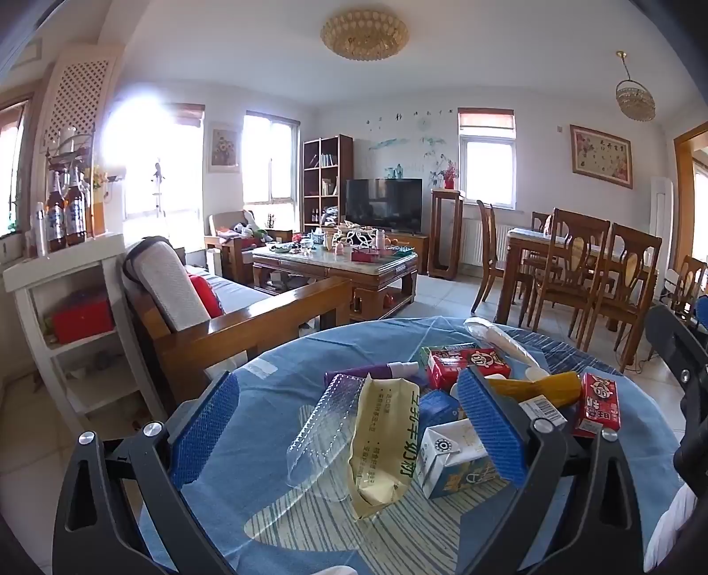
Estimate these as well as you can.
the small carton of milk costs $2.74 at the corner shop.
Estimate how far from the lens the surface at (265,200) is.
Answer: It's 4.11 meters away.
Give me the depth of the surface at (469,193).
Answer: I'd estimate 3.51 meters.
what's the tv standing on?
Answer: a wooden cabinet
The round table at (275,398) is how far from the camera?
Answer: Roughly 0.28 meters from the viewpoint.
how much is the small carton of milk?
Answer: $2.74
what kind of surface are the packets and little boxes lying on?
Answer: a table with a blue cloth
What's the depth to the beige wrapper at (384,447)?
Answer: Approximately 0.18 meters.
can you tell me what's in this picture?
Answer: a bright living and dining room seen from behind a gripper, with a pile of packets, small boxes and a clear plastic container on a cloth-covered table.
